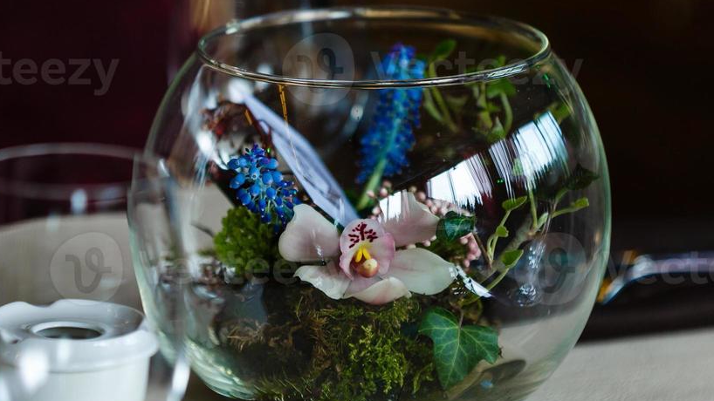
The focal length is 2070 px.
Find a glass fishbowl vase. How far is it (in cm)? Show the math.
Pixel: (373, 219)
Endpoints: (133, 223), (607, 219)
Span in the image = sqrt((607 - 133)^2 + (223 - 219)^2) = 474 px
True span: about 18.9 cm
Depth = focal length * true span / span in the image = 2070 * 18.9 / 474 = 82.5 cm
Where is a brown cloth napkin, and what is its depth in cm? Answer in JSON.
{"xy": [703, 294], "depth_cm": 100.7}
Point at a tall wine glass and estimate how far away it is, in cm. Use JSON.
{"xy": [64, 371], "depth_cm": 67.5}
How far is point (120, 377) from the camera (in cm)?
70.4
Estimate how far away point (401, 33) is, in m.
0.940
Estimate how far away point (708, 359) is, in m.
0.962
